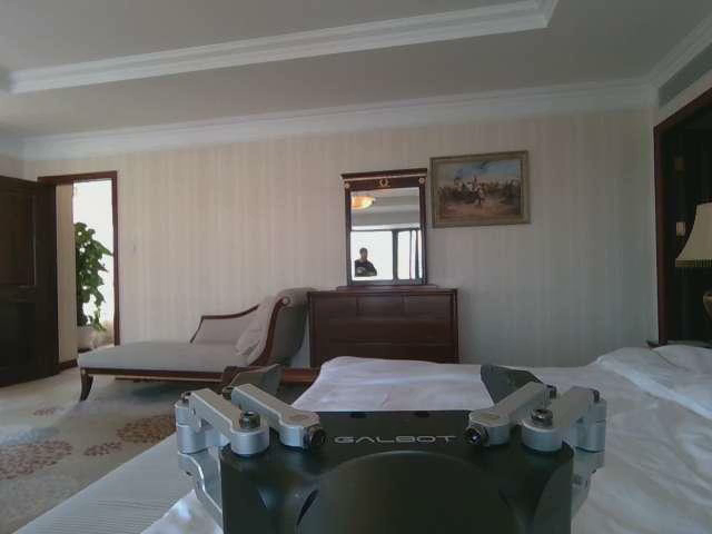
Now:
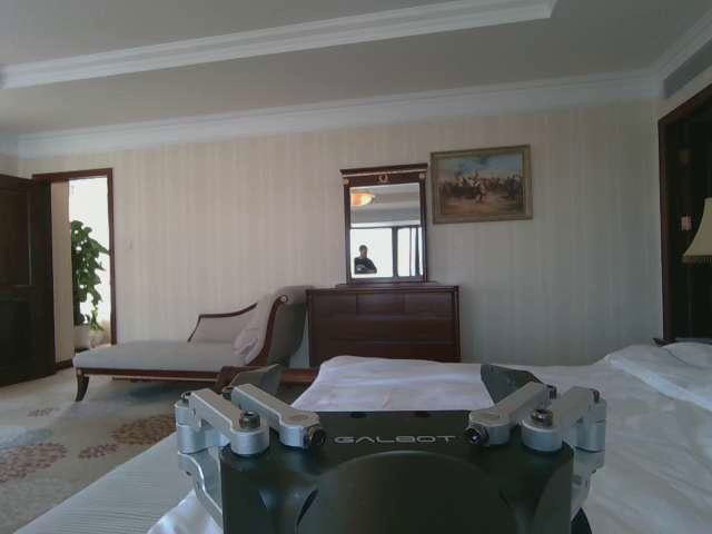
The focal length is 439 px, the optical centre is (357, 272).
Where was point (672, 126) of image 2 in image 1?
[668, 133]
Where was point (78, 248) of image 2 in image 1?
[81, 250]
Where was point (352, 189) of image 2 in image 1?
[352, 193]
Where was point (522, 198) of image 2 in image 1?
[520, 203]
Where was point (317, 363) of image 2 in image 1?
[318, 363]
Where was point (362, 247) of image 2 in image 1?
[362, 250]
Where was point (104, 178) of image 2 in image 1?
[108, 181]
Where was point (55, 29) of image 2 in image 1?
[63, 36]
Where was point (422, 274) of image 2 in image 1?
[421, 277]
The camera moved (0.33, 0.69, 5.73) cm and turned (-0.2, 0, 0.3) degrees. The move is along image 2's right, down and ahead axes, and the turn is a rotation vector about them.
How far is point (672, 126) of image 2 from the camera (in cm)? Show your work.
Same point in image 1: (668, 133)
Lens distortion: small
Corrected for the turn = (668, 133) rotated by (0.2, 0, -0.3) degrees = (668, 130)
Disparity in x = 668 - 672 = -4 px, too small to triangulate
Estimated depth ~ 315.6 cm
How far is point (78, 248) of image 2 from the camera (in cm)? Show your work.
Same point in image 1: (81, 250)
Lens distortion: small
Corrected for the turn = (81, 250) rotated by (0.2, 0, -0.3) degrees = (81, 250)
Disparity in x = 81 - 78 = 3 px, too small to triangulate
Estimated depth ~ 459.4 cm
